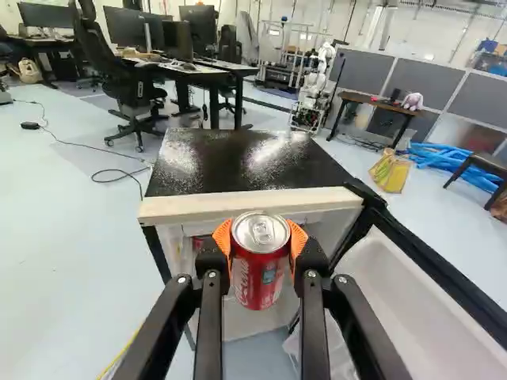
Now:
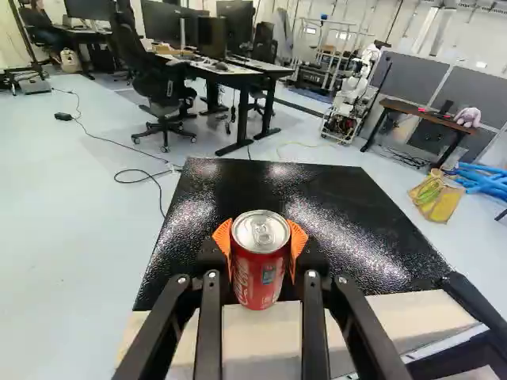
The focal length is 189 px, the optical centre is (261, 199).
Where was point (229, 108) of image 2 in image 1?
[200, 108]
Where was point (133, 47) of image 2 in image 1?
[101, 51]
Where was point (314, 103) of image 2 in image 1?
[282, 100]
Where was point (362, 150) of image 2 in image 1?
[328, 139]
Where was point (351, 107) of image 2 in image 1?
[314, 100]
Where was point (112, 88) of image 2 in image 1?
[77, 95]
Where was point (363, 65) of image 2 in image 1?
[319, 61]
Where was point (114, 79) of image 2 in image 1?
[78, 87]
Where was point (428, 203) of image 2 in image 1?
[384, 177]
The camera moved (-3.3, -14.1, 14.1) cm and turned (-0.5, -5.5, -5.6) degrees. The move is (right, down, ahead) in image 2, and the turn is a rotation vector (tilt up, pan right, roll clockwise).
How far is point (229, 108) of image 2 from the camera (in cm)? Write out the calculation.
Match in image 1: (200, 108)
Lens distortion: small
Corrected for the turn = (200, 108) rotated by (0.5, 5.5, 5.6) degrees = (228, 104)
Parallax in y = 104 - 108 = -4 px, too small to triangulate
Estimated depth ≈ 319.2 cm
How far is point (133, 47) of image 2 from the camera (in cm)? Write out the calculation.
Match in image 1: (101, 51)
Lens distortion: too large to triangulate
Estimated depth ≈ 139.7 cm
